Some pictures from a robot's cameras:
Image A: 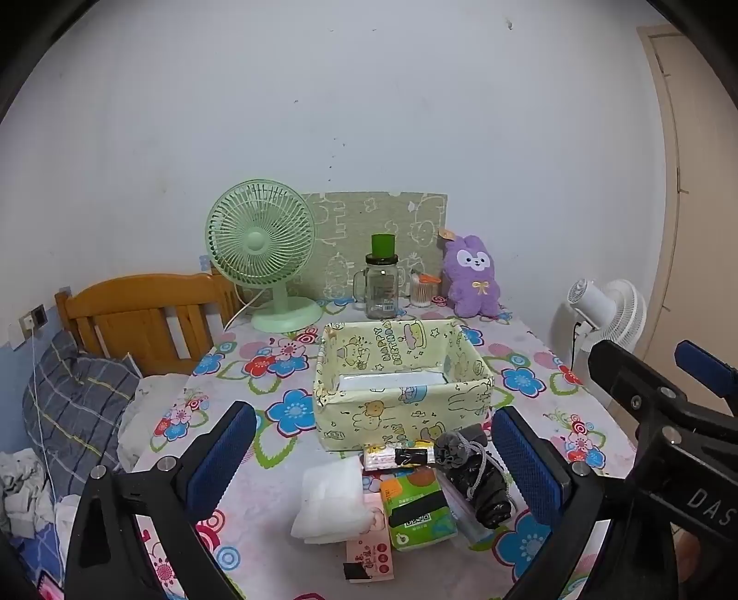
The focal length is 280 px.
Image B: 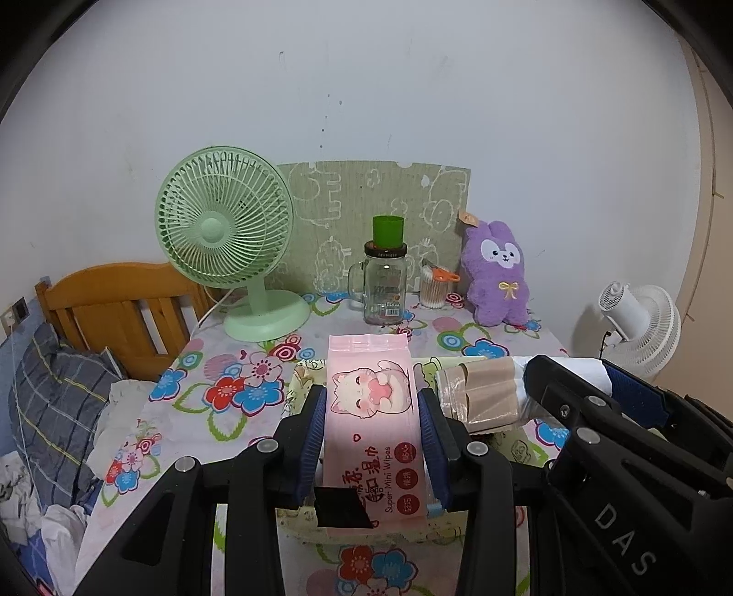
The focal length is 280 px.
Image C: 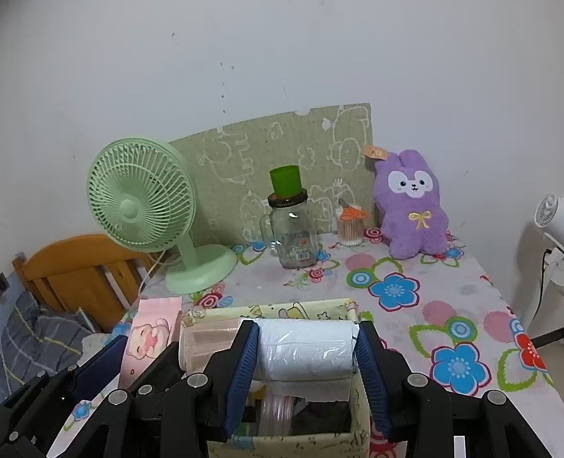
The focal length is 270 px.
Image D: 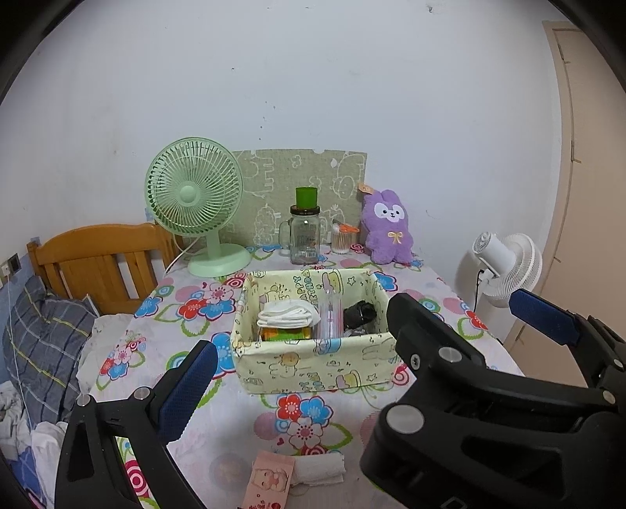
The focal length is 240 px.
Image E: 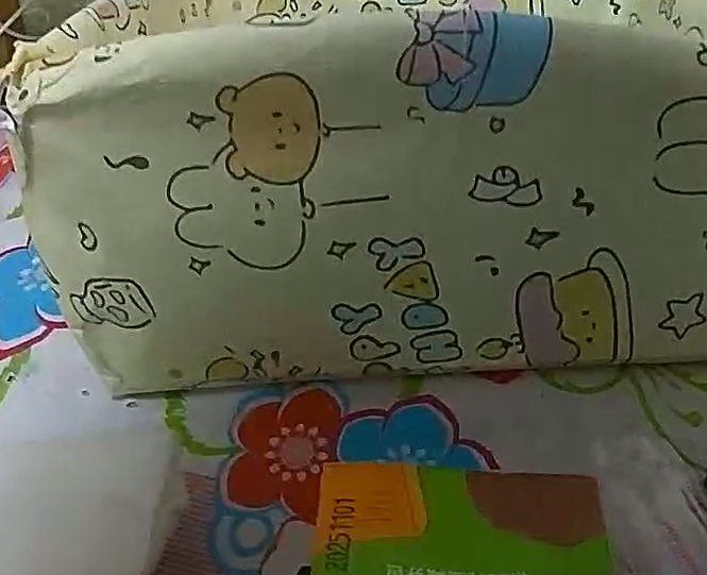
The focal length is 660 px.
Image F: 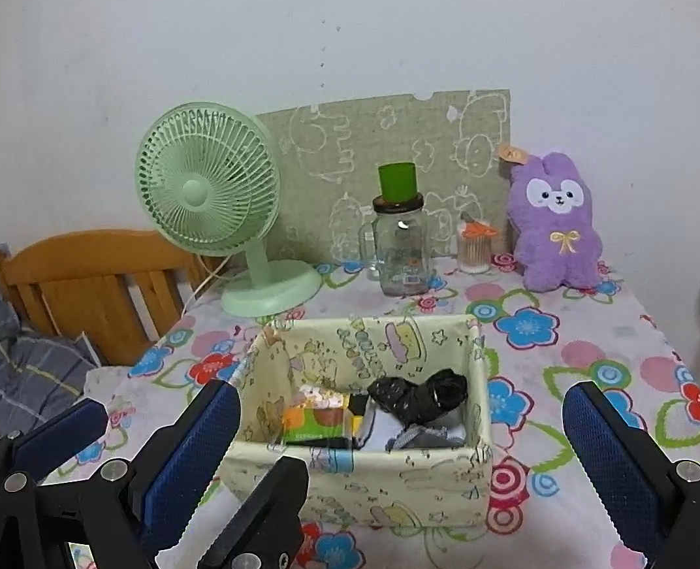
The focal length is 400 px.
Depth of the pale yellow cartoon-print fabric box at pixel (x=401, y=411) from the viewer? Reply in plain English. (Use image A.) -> Maybe 11.4 in.
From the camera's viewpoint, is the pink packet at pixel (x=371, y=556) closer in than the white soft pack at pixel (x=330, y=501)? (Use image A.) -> yes
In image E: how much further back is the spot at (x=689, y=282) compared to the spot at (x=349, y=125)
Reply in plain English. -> 1.0 in, approximately.
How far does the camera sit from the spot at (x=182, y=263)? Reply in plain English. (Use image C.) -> The spot at (x=182, y=263) sits about 23.6 in away.
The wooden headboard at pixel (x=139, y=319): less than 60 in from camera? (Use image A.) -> yes
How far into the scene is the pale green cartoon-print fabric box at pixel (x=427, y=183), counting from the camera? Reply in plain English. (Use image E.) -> Looks like 5.4 in.
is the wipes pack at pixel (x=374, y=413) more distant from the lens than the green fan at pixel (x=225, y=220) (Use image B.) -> no
